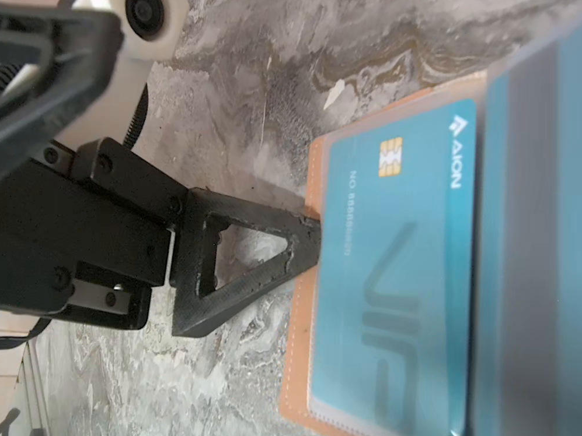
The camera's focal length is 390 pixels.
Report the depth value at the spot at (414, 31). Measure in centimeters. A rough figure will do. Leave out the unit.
14
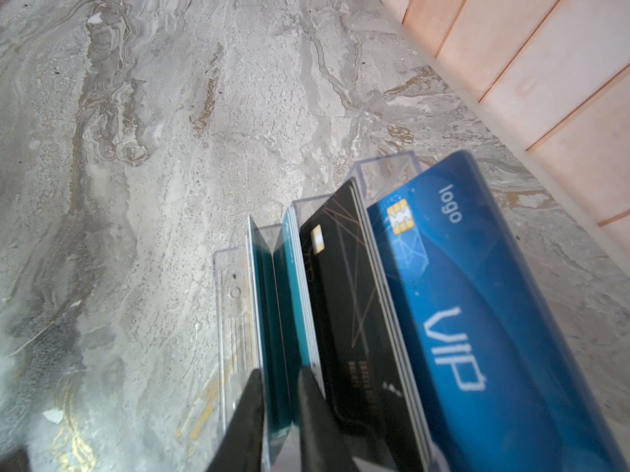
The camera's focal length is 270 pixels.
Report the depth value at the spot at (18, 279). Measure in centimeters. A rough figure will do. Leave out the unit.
17
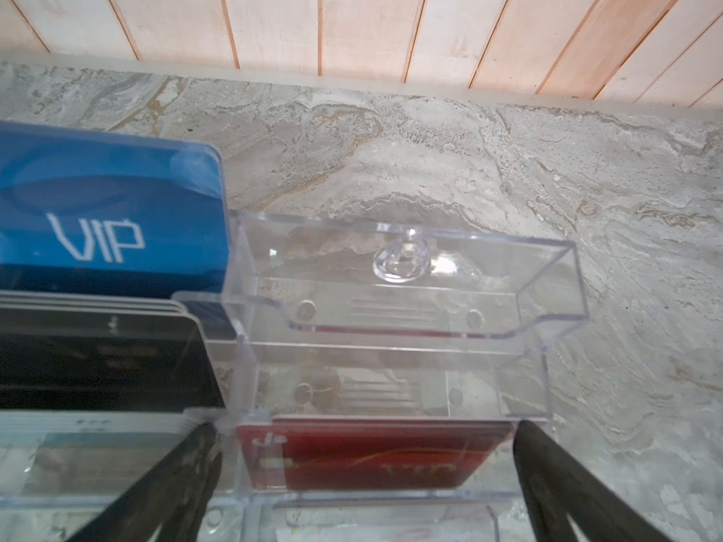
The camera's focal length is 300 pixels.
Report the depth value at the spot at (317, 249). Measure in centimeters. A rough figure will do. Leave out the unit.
19
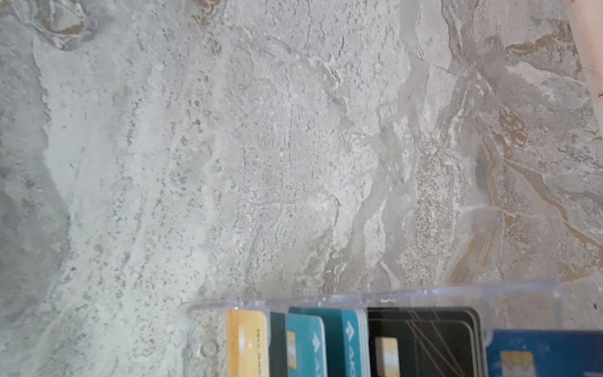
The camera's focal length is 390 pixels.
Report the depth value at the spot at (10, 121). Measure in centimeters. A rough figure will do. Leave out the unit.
17
